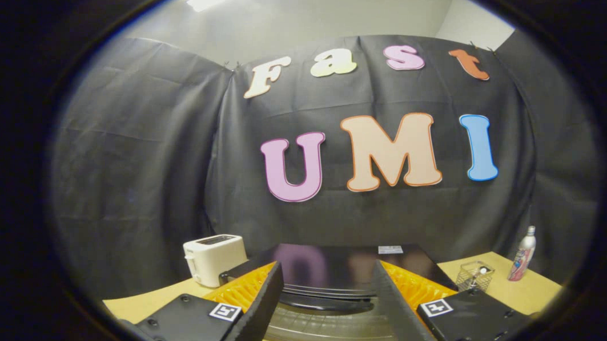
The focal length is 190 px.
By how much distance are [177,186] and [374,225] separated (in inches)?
34.35

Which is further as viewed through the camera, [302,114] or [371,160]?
[302,114]

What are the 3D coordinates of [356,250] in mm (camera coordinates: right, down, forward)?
(104, 185, 334)

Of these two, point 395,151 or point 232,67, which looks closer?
point 395,151

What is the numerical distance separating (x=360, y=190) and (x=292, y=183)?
27.5cm

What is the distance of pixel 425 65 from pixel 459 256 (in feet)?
3.20

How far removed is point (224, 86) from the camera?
105.3 cm

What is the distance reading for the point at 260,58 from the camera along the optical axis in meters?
1.03

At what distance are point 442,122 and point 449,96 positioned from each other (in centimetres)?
17.1

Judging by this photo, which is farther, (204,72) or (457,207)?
(204,72)

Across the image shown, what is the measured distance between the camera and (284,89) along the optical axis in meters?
0.86

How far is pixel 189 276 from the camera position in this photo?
2.068ft

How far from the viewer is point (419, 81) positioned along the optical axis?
1.973ft

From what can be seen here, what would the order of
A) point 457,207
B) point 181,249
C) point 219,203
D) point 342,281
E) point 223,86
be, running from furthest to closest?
point 223,86, point 219,203, point 181,249, point 457,207, point 342,281

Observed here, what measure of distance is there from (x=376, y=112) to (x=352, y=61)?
0.37 metres

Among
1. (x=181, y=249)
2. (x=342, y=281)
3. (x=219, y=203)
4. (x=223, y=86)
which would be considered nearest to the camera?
(x=342, y=281)

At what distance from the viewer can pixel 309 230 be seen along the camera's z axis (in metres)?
0.70

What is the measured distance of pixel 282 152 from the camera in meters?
0.80

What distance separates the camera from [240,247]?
23.92 inches

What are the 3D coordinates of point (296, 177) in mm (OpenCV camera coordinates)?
(-28, 32, 751)

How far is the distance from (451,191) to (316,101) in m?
0.69

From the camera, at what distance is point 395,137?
60.7 centimetres

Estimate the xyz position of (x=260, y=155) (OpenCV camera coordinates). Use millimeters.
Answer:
(-201, -82, 846)
